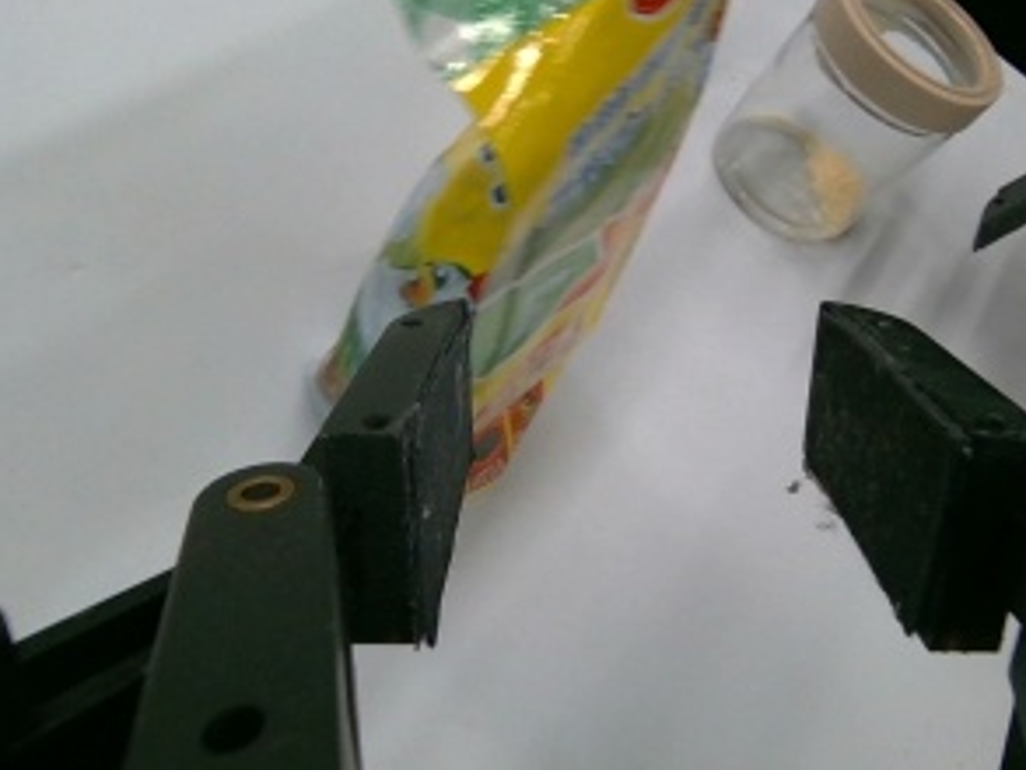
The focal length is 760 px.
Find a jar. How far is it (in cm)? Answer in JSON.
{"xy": [880, 82], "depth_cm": 28.1}
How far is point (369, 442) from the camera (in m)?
0.073
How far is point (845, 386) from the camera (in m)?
0.095
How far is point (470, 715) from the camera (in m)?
0.212
